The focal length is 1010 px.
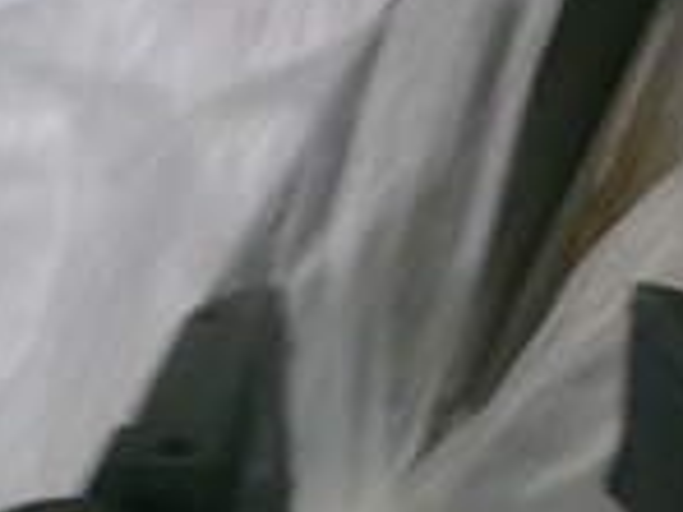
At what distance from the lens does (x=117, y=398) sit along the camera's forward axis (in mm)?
218

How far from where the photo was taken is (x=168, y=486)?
0.074m

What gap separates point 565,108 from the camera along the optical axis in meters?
0.184

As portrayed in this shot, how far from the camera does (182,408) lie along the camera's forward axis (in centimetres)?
8.4

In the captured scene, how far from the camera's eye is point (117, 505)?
7.4cm

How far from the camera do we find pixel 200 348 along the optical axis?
9.7 cm

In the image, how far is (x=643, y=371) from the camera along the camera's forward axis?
97 mm
